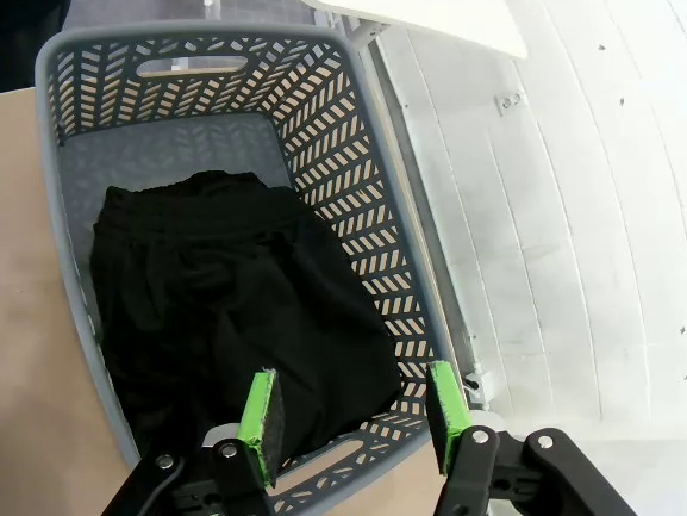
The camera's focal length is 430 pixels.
pixel (554, 190) distance from lens (cm) = 131
far object pixel (361, 173) vs pixel (580, 281) = pixel (580, 281)
distance camera to the grey basket located at (353, 193) (cm) = 34
pixel (554, 190) to the black garment located at (222, 299) dist (cm) = 132
the black garment located at (222, 299) z distance from camera (cm) = 27
distance from camera to pixel (38, 85) (cm) = 17
